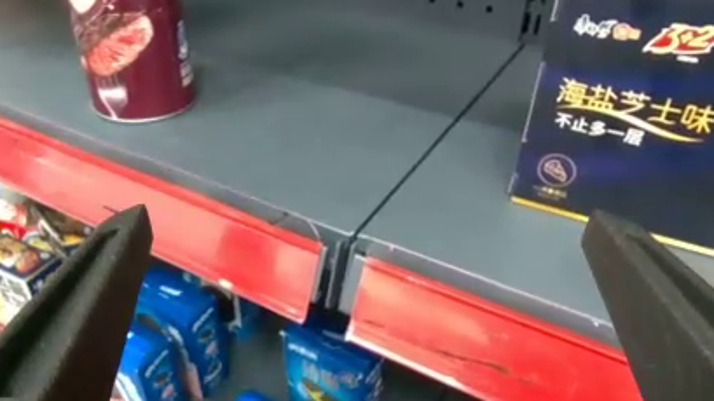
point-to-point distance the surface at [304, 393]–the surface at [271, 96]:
362 mm
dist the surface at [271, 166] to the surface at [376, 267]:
91 mm
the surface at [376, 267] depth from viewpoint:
269 mm
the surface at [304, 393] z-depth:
617 mm
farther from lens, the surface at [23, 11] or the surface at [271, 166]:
the surface at [23, 11]
